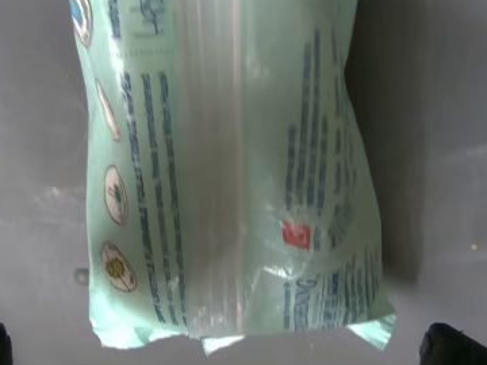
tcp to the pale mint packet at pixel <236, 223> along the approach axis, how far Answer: Around 1 cm to go.
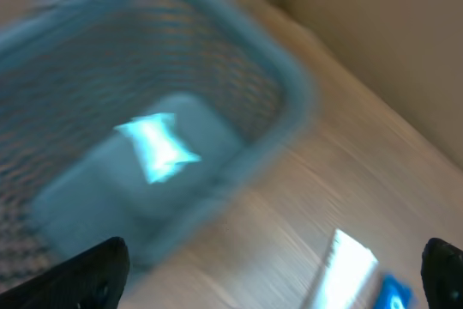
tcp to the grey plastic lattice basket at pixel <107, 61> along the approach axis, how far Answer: Around 36 cm to go.
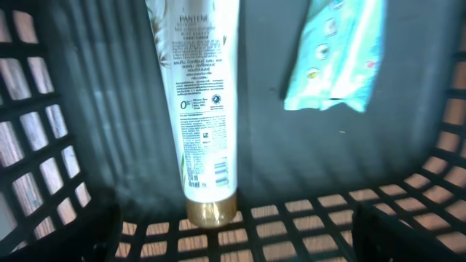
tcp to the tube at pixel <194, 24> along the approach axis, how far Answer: Around 13 cm to go.
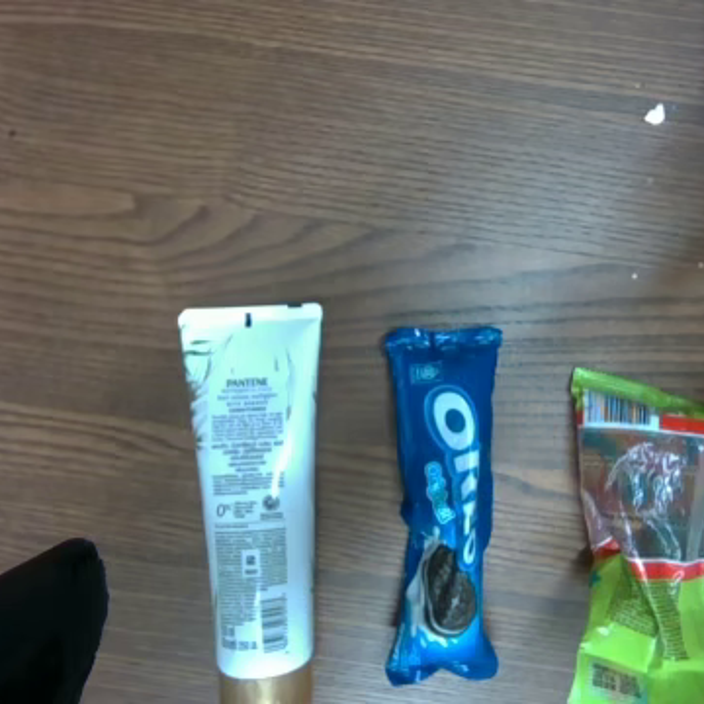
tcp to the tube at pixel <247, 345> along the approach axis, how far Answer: Around 24 cm to go.
